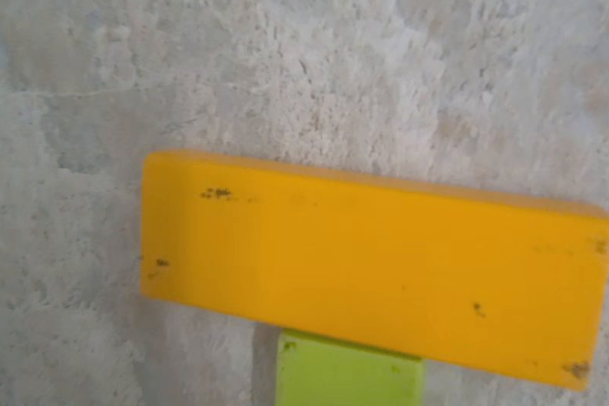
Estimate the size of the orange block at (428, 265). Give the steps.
Real size ≈ 8.8 cm
Endpoints: (142, 209), (601, 300)
Size in the image = √((601 − 142)² + (300 − 209)²) = 468 px
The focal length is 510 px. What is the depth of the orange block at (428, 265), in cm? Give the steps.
Distance = focal length × real size / size in the image = 510 × 8.8 / 468 = 9.6 cm
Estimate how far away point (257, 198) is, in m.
0.099
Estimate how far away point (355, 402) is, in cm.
10.2
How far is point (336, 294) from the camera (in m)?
0.099
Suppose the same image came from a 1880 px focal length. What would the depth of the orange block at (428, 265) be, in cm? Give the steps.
Distance = focal length × real size / size in the image = 1880 × 8.8 / 468 = 35.4 cm
